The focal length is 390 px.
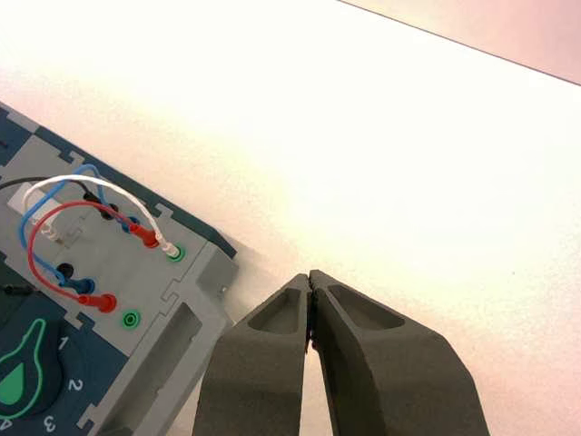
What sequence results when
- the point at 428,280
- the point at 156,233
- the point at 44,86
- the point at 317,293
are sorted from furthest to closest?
1. the point at 44,86
2. the point at 428,280
3. the point at 156,233
4. the point at 317,293

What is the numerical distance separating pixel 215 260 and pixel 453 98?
0.320 meters

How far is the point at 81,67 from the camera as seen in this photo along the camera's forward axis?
49.5 centimetres

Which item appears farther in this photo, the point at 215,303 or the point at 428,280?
the point at 428,280

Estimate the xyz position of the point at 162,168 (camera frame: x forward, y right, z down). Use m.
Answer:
(0.434, -0.145, -0.056)

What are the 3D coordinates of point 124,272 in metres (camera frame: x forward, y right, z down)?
(0.304, -0.131, 0.043)

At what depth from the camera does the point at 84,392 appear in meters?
0.276

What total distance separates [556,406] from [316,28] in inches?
18.45

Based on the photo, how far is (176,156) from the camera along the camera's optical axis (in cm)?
43.8

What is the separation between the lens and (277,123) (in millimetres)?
441

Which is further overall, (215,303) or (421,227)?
(421,227)

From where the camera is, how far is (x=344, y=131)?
16.94 inches

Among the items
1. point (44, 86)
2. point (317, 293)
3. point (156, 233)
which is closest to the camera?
point (317, 293)

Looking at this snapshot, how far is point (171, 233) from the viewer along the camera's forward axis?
0.310 metres

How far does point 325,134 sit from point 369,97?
0.069 m

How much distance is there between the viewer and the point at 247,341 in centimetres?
8.3

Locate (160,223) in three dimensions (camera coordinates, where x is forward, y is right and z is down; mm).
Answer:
(313, -106, 5)

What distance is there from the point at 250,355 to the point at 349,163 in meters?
0.358

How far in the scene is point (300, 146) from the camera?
0.429 metres

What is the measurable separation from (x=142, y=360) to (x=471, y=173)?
35.2 cm

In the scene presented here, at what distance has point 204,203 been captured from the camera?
41.6cm

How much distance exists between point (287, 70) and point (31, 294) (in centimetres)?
35.3
